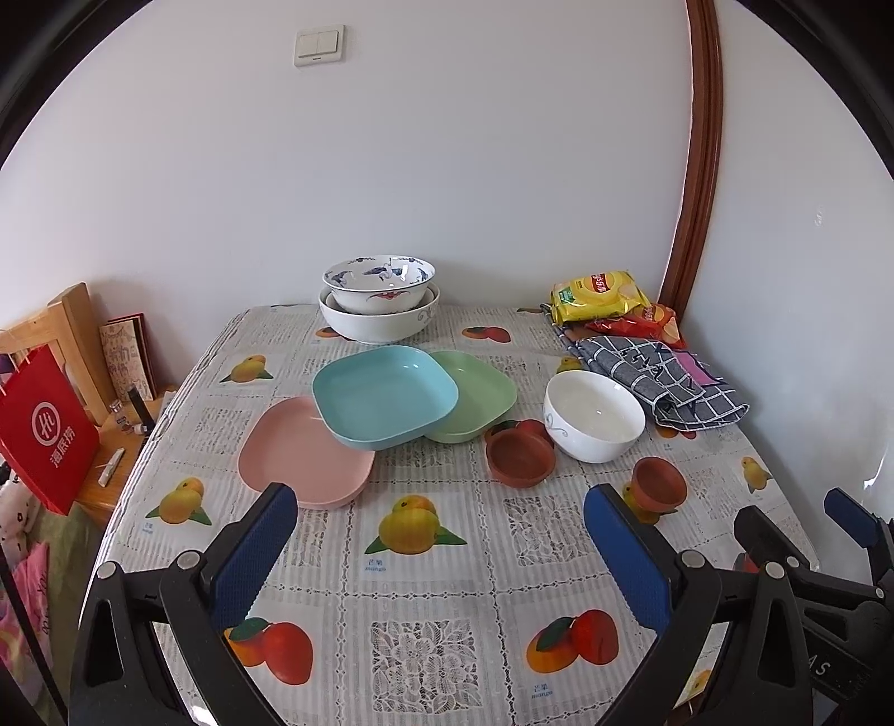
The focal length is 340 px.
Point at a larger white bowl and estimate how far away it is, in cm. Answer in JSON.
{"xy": [367, 329], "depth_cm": 47.9}
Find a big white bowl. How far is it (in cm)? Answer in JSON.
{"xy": [594, 419], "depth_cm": 38.9}
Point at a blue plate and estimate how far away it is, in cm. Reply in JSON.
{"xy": [383, 396], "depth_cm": 38.4}
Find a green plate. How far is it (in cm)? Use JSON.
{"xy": [489, 391], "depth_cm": 44.6}
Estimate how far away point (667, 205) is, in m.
0.579
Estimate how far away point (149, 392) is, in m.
0.618
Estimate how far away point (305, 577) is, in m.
0.241
